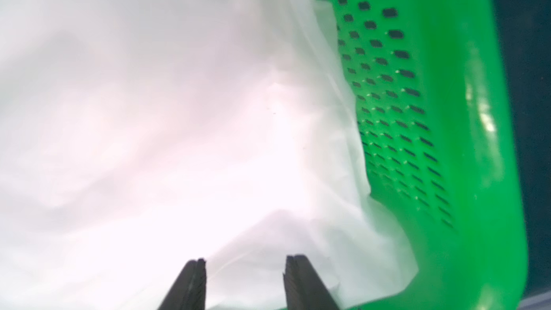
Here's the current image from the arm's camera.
**Question:** how far the basket @ (468, 148) from gripper fingers
[millimeters] Roughly is fine.
**Answer:** 92 millimeters

**Question:** If we only count the gripper's forward direction, how far is the raincoat @ (106, 108) from the fingertips, in millimeters? Roughly is fine.
**Answer:** 65 millimeters

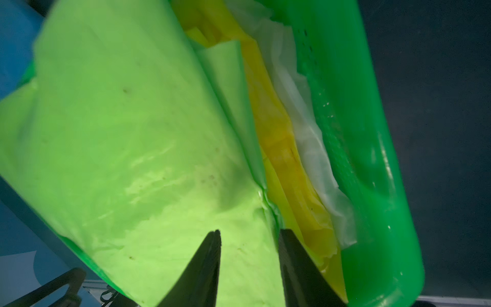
**Question:** how far the raincoat @ (120, 133) from gripper fingers
[millimeters] Roughly is fine.
**Answer:** 92 millimeters

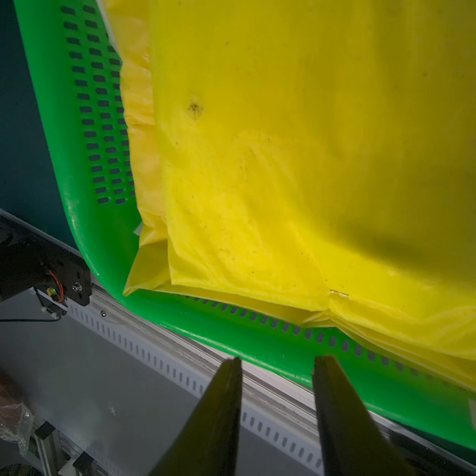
**Question:** how far the green basket @ (77, 214) from gripper fingers
[millimeters] Roughly is fine.
**Answer:** 177 millimeters

